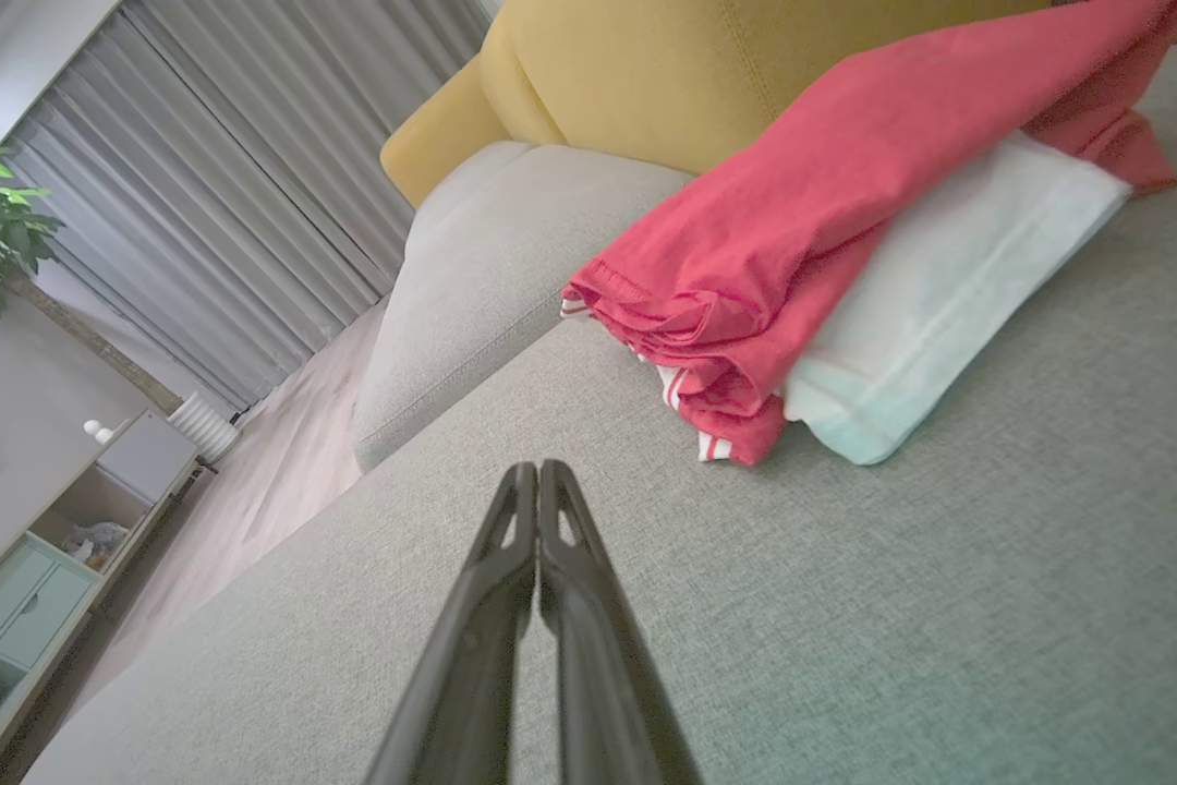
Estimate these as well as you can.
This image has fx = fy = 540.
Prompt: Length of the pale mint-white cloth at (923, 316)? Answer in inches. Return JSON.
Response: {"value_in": 4.9}

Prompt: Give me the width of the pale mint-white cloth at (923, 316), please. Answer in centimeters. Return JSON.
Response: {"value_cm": 4.8}

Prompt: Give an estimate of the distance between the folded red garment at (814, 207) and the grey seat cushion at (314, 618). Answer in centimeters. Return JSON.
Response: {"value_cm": 31.8}

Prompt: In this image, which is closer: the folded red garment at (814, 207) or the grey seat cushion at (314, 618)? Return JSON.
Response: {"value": "folded red garment"}

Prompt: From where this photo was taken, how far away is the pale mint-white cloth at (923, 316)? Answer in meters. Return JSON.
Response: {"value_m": 0.175}

